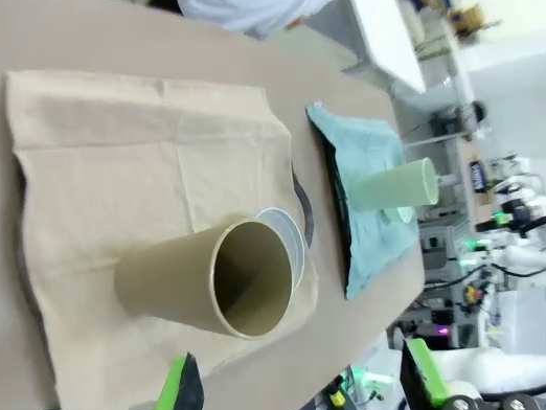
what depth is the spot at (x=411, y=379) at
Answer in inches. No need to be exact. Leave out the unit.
4
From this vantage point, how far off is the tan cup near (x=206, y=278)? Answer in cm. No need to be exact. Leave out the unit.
23
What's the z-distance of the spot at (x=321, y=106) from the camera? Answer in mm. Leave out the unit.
720
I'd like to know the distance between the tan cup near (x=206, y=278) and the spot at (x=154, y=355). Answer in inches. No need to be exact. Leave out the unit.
7
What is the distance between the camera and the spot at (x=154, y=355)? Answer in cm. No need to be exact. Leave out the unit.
35
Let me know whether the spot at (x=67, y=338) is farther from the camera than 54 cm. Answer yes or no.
no
